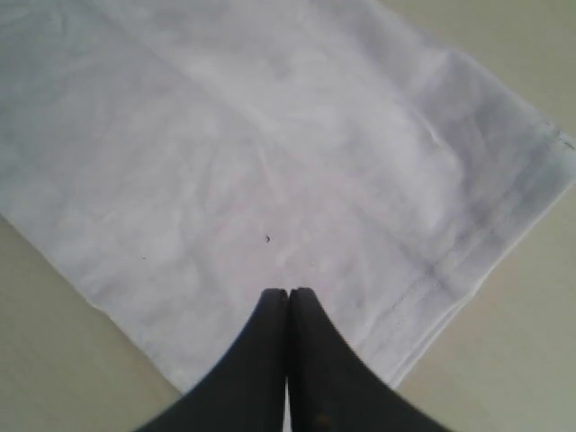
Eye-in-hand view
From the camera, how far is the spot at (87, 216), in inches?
Roughly 9.0 in.

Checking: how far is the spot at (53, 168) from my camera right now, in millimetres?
Roughly 230 mm.

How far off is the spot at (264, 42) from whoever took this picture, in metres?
Roughly 0.236 m.

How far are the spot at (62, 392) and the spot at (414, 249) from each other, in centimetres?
Roughly 18.9 cm.

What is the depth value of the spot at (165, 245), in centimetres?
Roughly 22.8 cm.

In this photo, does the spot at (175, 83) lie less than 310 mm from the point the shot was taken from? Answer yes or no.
Yes.

